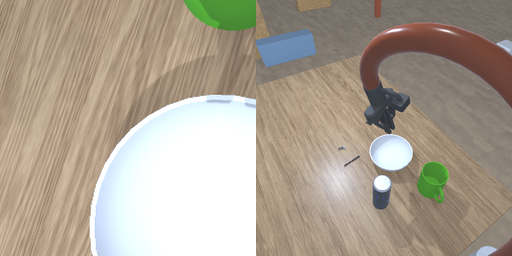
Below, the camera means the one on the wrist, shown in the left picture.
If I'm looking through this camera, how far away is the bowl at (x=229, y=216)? 30.0cm
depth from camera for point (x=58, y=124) 35.1cm
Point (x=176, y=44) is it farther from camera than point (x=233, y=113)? yes
